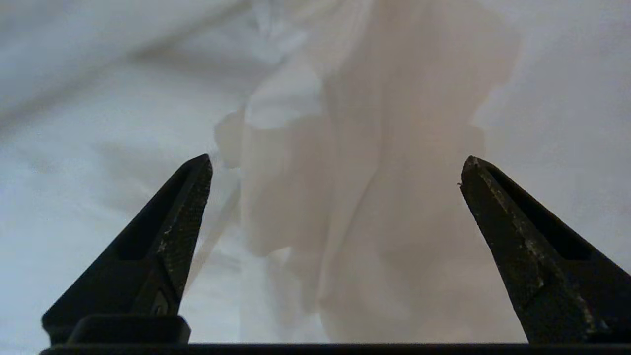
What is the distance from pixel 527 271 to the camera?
0.084m

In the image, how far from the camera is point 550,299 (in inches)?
2.97
